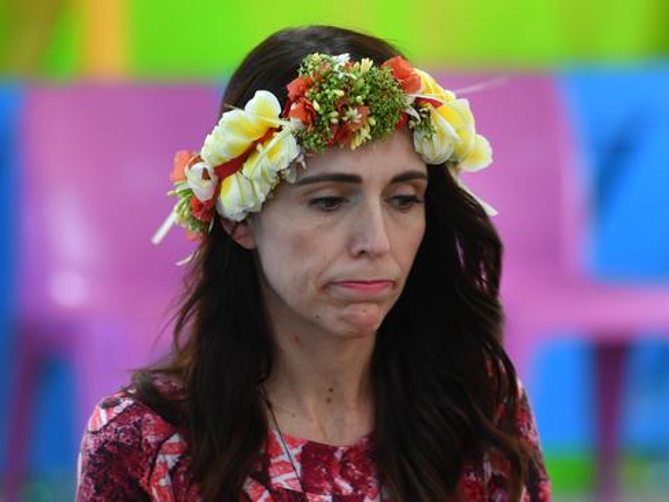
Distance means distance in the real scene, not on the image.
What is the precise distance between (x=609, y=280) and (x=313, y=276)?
644cm

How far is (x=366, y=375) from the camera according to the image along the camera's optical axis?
458 cm

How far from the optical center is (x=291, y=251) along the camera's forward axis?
4.33 meters

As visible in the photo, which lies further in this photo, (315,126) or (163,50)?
(163,50)

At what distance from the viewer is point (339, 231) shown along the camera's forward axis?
4.27 m

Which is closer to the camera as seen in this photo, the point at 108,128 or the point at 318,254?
the point at 318,254

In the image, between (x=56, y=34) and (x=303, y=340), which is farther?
(x=56, y=34)

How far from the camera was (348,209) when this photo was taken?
427 cm

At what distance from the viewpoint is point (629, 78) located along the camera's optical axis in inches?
431

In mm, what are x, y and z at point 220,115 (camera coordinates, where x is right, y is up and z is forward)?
(-141, 167, 4528)

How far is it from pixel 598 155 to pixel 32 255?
6.58ft

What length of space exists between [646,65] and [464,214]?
6454mm

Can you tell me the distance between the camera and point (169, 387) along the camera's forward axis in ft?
14.6

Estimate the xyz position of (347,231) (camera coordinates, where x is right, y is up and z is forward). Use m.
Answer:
(0.02, 0.02, 4.26)

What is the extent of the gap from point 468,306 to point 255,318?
0.33 metres

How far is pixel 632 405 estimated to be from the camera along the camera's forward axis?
11.2 m

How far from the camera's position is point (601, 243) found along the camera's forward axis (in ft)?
36.6

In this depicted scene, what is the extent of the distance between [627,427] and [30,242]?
2013 millimetres

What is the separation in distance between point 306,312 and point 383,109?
261 millimetres

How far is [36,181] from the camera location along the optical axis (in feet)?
32.9

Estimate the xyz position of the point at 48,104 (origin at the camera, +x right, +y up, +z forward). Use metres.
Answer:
(-0.79, 0.40, 10.11)
